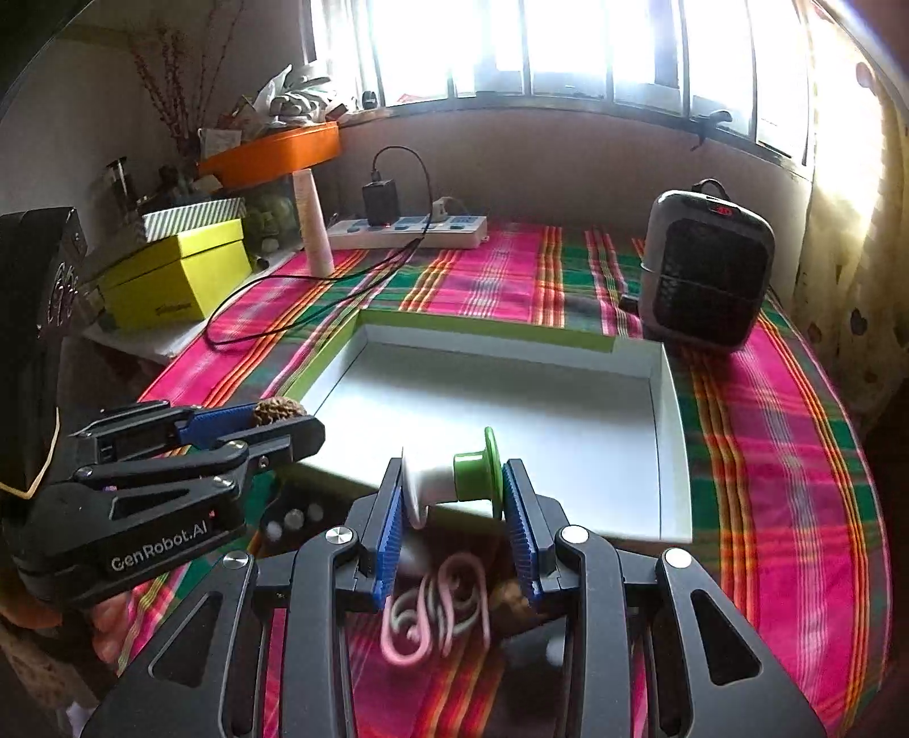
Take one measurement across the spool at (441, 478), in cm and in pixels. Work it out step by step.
Physical size ≈ 3.1 cm
Endpoints: (402, 483), (501, 471)
Apparent size = √((501 - 402)² + (483 - 471)²) = 100 px
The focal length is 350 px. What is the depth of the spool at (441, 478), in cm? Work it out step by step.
Depth = focal length × physical size / apparent size = 350 × 3.1 / 100 = 10.8 cm
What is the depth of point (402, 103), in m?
0.508
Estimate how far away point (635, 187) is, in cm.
46.2
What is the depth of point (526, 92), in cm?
43.1
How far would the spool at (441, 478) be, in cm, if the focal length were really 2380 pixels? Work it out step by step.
Depth = focal length × physical size / apparent size = 2380 × 3.1 / 100 = 73.8 cm
